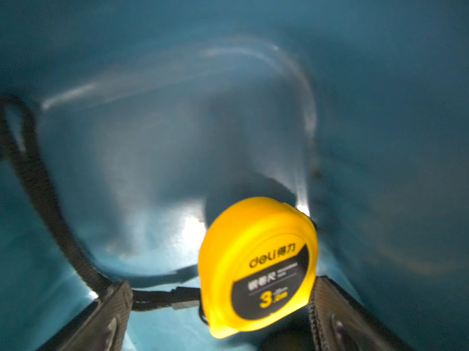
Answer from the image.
How should I move — left/right, up/down — so the gripper aims at the Deli tape measure located at [257, 265]?
Right: 18 mm and up: 19 mm.

Find the distance between the Deli tape measure located at [257, 265] and the camera.
83 mm.

